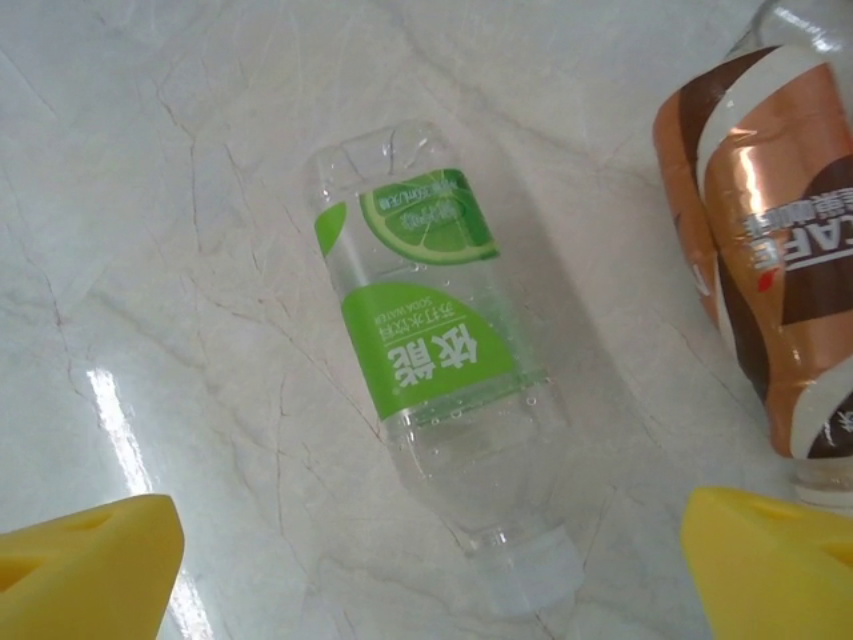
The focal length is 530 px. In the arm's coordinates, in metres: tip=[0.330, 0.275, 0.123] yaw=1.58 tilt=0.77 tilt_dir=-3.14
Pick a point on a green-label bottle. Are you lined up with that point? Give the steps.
Green-label bottle: at (433, 362)
Where the gripper would land if lowered vertically: (427, 509)
Error right in the image ≈ 0.002 m
Error up in the image ≈ 0.041 m
Image right, in the arm's axes = (cos(yaw), sin(yaw)) = (cos(1.58), sin(1.58)) = (-0.009, 1.000)
Image up, in the arm's axes = (-sin(yaw), cos(yaw)) = (-1.000, -0.009)
Move = error right × image right + error up × image up = 0.002 × (-0.009, 1.000) + 0.041 × (-1.000, -0.009) = (-0.041, 0.002) m
Target = tip + move = (0.330, 0.275) + (-0.041, 0.002) = (0.289, 0.277) m
Length of the move = √((-0.041)² + 0.002²) = 0.041 m
Lined up (within 0.02 m)? 0.041 ≥ 0.02, so no
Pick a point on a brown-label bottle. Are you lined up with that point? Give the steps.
Brown-label bottle: at (780, 267)
Where the gripper would land if lowered vertically: (427, 509)
Error right in the image ≈ 0.114 m
Error up in the image ≈ 0.071 m
Image right, in the arm's axes = (cos(yaw), sin(yaw)) = (cos(1.58), sin(1.58)) = (-0.009, 1.000)
Image up, in the arm's axes = (-sin(yaw), cos(yaw)) = (-1.000, -0.009)
Move = error right × image right + error up × image up = 0.114 × (-0.009, 1.000) + 0.071 × (-1.000, -0.009) = (-0.072, 0.113) m
Target = tip + move = (0.330, 0.275) + (-0.072, 0.113) = (0.258, 0.388) m
Length of the move = √((-0.072)² + 0.113²) = 0.134 m
Lined up (within 0.02 m)? 0.134 ≥ 0.02, so no
